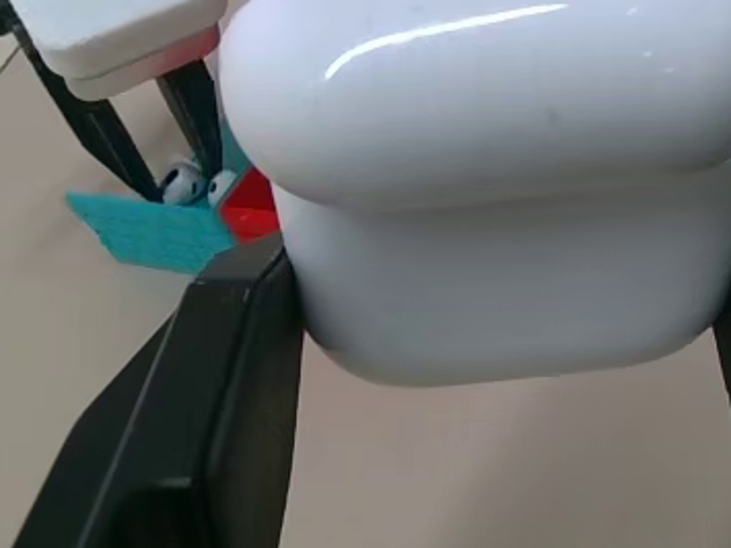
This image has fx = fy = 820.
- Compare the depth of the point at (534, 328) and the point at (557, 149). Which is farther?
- the point at (534, 328)
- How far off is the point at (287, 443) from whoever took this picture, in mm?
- 88 millimetres
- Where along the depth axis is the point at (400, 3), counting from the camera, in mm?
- 69 millimetres
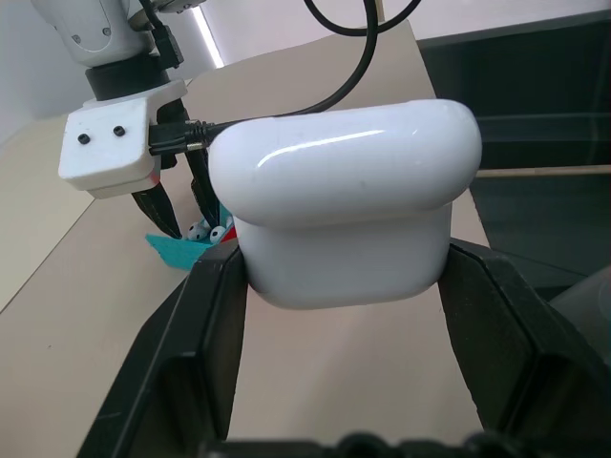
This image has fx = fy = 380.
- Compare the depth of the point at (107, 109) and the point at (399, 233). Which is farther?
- the point at (107, 109)
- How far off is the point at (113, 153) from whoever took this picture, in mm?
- 184 millimetres
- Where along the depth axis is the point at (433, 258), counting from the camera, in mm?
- 84 millimetres
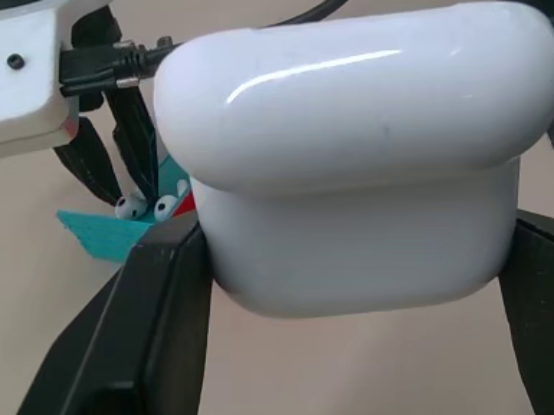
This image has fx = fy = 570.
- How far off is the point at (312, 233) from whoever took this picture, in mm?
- 84 millimetres
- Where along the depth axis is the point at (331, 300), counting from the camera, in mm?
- 90 millimetres
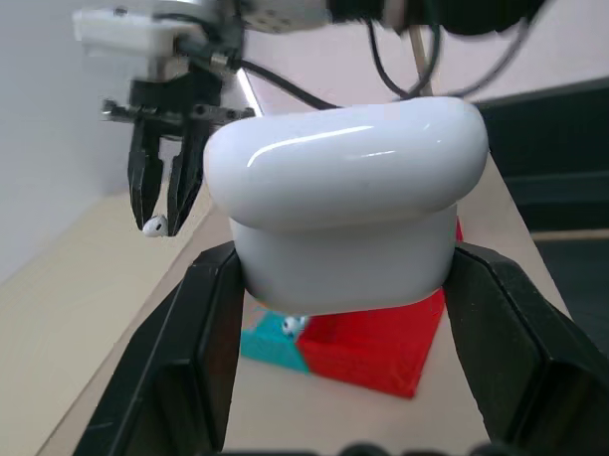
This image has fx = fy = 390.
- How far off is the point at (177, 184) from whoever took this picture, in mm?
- 228 millimetres
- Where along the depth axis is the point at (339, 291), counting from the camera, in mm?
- 89 millimetres
